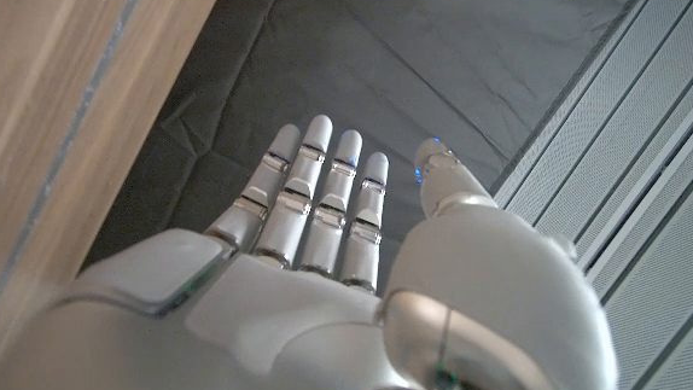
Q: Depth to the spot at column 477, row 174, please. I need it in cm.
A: It's 80.5 cm away.
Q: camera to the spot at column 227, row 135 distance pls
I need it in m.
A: Maybe 0.576 m.
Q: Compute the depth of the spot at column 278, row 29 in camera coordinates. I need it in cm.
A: About 55.5 cm from the camera.
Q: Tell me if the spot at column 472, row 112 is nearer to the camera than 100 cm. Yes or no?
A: Yes
